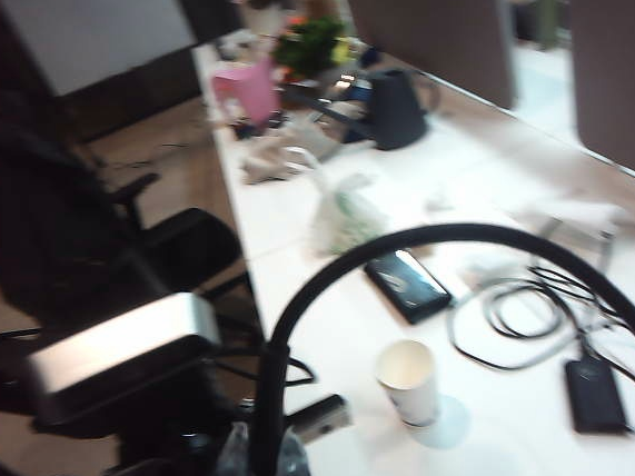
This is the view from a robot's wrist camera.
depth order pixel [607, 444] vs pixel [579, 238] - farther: Pixel [579, 238].
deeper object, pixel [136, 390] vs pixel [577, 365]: Pixel [577, 365].
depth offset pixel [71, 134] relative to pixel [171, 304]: 4.087 m.
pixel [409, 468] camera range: 0.592 m.
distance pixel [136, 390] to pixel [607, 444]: 0.540 m.
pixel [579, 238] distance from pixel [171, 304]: 0.770 m.
